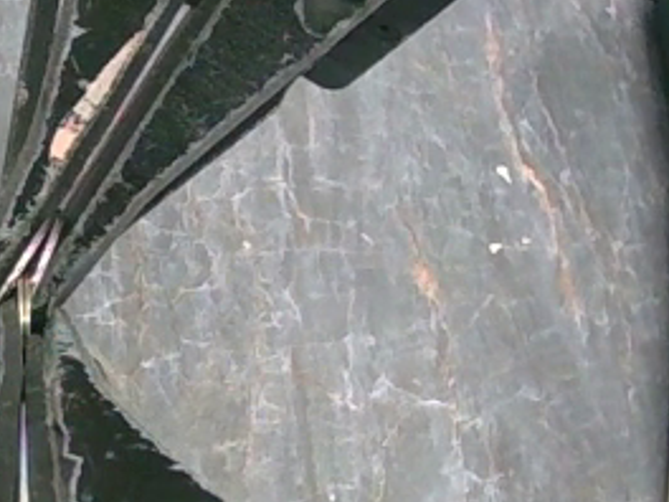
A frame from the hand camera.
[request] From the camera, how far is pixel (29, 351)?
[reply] 11.9 cm.
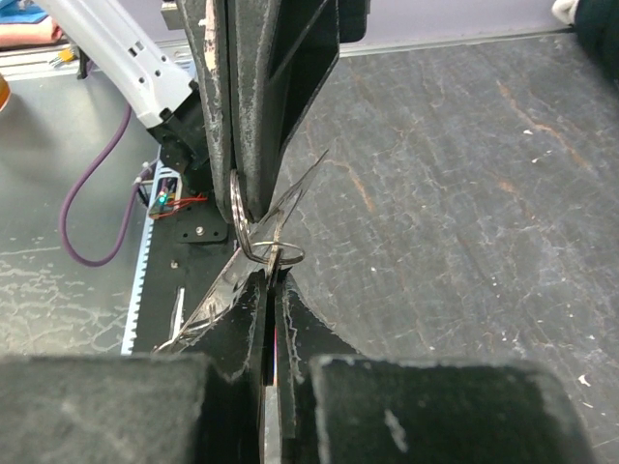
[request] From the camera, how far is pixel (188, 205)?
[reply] 54.1 cm.
